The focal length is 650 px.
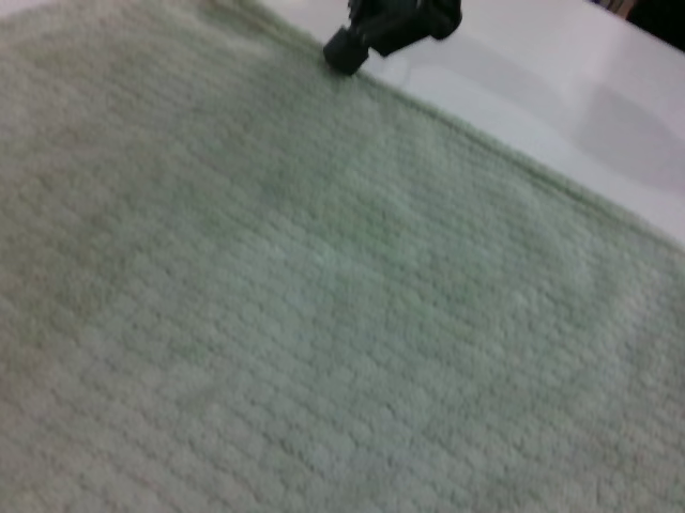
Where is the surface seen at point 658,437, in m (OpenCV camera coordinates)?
(0.131, 0.073, 0.267)

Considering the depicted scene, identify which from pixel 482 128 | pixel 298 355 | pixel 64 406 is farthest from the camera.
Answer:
pixel 482 128

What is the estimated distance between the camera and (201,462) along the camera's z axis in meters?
0.20

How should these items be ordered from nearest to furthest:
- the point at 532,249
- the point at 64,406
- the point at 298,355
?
the point at 64,406 → the point at 298,355 → the point at 532,249

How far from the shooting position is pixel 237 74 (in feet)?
1.12

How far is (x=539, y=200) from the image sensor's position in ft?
1.16

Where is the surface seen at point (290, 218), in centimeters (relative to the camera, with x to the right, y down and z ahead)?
(-2.0, -1.8, 28.4)

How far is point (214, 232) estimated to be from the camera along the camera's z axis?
0.867 ft

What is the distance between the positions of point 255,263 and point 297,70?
14.9cm

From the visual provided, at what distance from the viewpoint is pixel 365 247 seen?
288 mm

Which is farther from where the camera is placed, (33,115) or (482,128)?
(482,128)

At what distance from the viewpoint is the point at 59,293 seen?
22.2 centimetres

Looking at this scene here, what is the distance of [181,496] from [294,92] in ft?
0.74

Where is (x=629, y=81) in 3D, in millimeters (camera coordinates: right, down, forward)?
(246, -148, 550)

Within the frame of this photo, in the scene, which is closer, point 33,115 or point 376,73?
point 33,115

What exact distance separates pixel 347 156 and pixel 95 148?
0.12m

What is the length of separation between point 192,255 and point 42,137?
8.1 centimetres

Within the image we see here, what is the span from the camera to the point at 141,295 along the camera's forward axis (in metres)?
0.23

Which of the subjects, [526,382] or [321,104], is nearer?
[526,382]

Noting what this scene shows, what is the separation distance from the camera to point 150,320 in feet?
0.74

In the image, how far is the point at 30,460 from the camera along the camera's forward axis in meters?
0.18

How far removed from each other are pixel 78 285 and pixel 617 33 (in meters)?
0.57

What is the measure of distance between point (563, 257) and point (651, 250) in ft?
0.20
